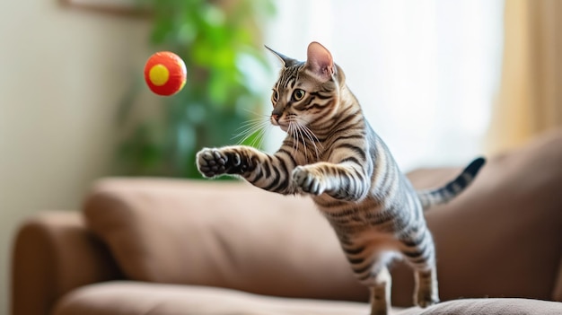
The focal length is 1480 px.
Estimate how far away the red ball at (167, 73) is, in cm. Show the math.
Endpoints: (165, 51), (165, 96)
Real size: about 4.9 cm
Size in pixels = 96 - 51 = 45 px
Depth = focal length * real size / size in pixels = 1480 * 4.9 / 45 = 161.2 cm
